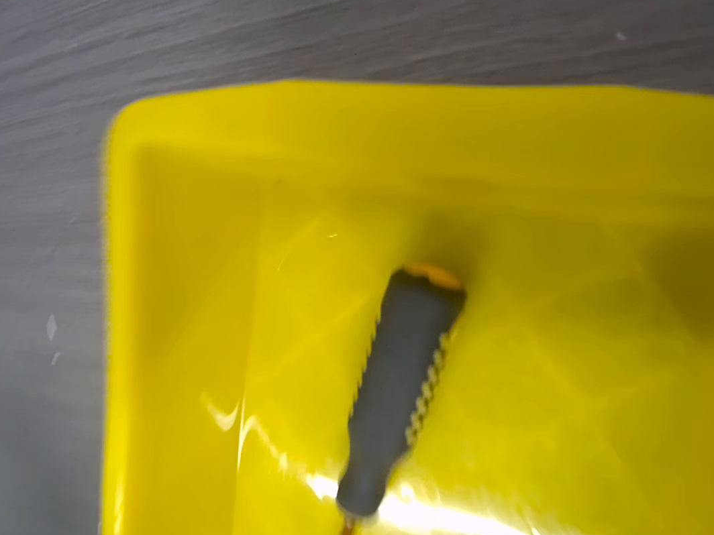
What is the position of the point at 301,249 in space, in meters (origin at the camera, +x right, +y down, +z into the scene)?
(-0.023, -0.006, 0.179)

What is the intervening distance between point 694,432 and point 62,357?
304 mm

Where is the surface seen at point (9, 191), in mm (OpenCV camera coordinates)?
(-214, -43, 263)

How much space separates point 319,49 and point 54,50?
0.160 meters

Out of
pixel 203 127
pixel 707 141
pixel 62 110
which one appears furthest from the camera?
pixel 62 110

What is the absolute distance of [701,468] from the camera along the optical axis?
0.455 feet

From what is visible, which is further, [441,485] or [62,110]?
[62,110]

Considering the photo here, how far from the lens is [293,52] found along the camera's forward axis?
18.3 cm

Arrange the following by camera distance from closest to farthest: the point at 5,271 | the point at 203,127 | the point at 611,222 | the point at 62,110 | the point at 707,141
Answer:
1. the point at 707,141
2. the point at 203,127
3. the point at 611,222
4. the point at 62,110
5. the point at 5,271

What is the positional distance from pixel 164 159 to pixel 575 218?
0.411 ft

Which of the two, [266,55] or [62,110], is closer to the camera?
[266,55]

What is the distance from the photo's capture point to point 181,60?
204mm

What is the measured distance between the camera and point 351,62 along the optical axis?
0.573 feet

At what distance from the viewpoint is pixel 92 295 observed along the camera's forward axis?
24.2 centimetres

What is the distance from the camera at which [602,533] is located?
0.495 ft

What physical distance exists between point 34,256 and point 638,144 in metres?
0.301

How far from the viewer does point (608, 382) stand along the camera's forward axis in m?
0.147

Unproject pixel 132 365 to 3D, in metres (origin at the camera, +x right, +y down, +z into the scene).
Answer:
(-0.067, 0.028, 0.127)

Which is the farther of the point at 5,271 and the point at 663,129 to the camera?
the point at 5,271

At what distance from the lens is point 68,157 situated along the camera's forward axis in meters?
0.240

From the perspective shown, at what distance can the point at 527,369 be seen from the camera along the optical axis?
156 millimetres

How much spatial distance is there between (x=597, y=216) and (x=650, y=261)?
0.062 ft

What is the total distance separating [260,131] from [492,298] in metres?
0.095
